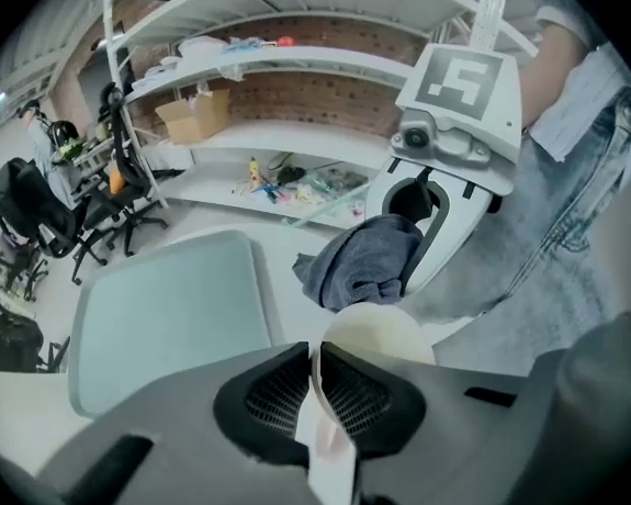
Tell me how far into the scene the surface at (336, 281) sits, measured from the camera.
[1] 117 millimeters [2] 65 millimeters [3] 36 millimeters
[1] 117 millimeters

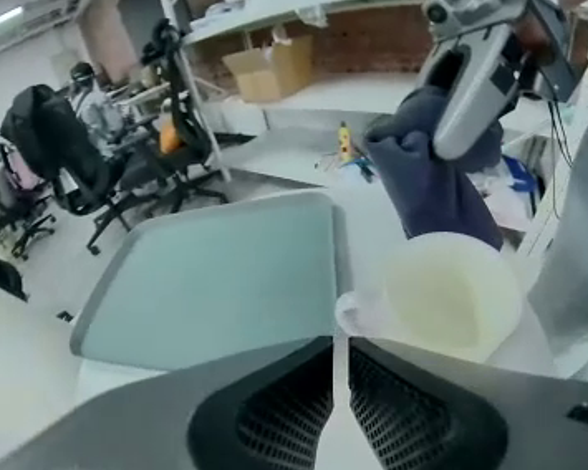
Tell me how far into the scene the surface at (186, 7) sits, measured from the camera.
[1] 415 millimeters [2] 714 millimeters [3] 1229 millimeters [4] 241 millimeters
[3] 1229 millimeters

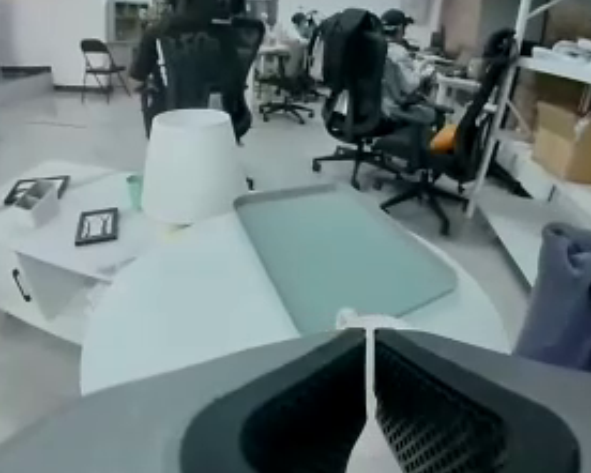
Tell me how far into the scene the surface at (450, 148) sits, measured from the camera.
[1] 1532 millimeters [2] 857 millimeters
[1] 1532 millimeters

